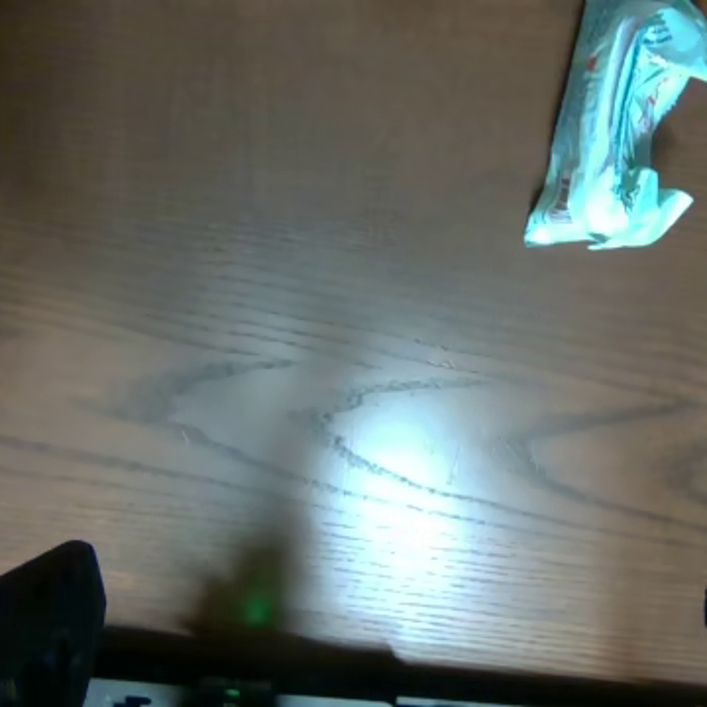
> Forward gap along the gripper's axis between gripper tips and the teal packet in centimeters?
20.3 centimetres forward.
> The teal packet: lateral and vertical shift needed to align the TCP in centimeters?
The move is 9.5 centimetres right and 7.1 centimetres up.
